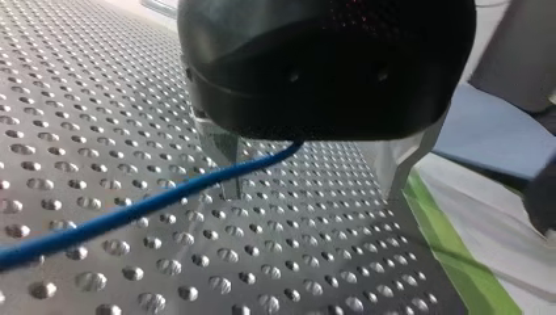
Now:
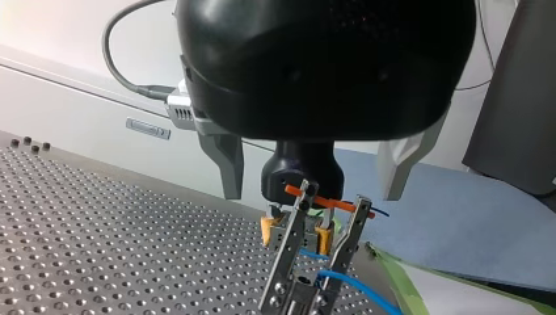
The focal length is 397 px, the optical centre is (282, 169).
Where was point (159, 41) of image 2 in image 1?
out of view
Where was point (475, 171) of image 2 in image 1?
[476, 88]
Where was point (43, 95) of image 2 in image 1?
out of view
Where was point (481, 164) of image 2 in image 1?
[484, 84]
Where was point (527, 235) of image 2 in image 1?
[514, 139]
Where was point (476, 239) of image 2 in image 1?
[464, 134]
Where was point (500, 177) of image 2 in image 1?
[500, 96]
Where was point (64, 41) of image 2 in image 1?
out of view
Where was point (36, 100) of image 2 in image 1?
out of view
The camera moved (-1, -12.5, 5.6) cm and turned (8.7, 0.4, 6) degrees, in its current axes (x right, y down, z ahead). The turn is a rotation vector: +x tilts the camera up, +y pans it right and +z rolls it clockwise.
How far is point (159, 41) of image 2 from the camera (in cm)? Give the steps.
Same point in image 1: out of view, so can't triangulate
Depth by eye ~ 114.7 cm
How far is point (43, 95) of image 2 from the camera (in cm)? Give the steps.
Same point in image 1: out of view, so can't triangulate
Depth by eye ~ 105.8 cm
